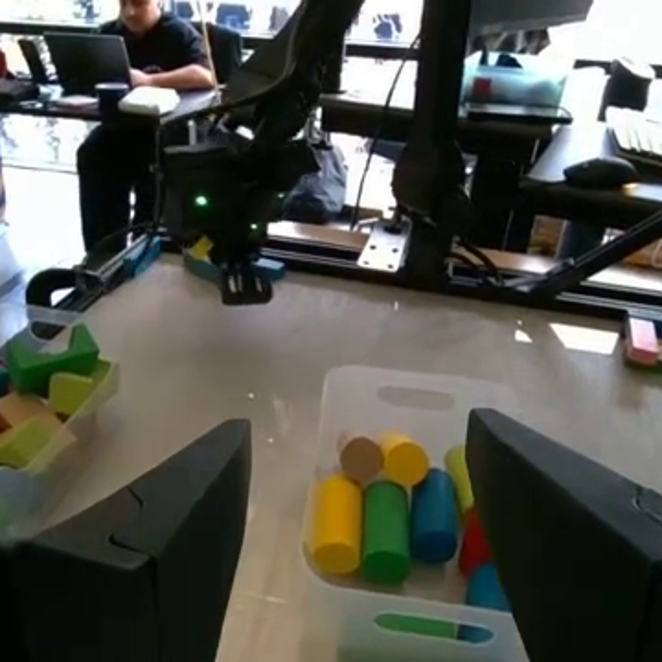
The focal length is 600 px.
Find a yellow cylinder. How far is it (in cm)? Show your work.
Position in the image: (337, 530)
Endpoints: (333, 573), (339, 475)
Size in the image = sqrt((339 - 333)**2 + (573 - 475)**2) = 98 px
Physical size ~ 6.3 cm
Distance from the camera = focal length * physical size / size in the image = 600 * 6.3 / 98 = 38.6 cm
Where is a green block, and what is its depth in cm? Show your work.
Position in the image: (34, 366)
Endpoints: (7, 372), (99, 352)
Size in the image = sqrt((99 - 7)**2 + (372 - 352)**2) = 94 px
Physical size ~ 6.6 cm
Distance from the camera = focal length * physical size / size in the image = 600 * 6.6 / 94 = 42.1 cm
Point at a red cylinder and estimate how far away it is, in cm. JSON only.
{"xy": [471, 563], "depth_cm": 36.5}
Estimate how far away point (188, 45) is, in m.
2.426
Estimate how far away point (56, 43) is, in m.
2.197
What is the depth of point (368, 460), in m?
0.402
